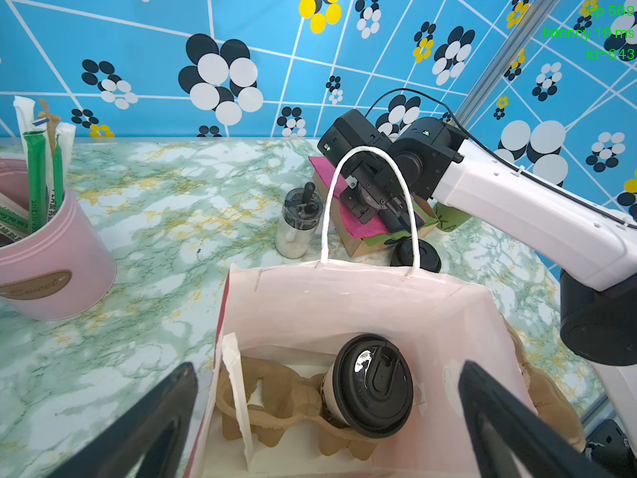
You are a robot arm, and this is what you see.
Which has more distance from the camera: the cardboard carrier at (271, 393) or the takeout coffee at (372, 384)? the cardboard carrier
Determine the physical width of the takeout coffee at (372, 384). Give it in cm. 8.6 centimeters
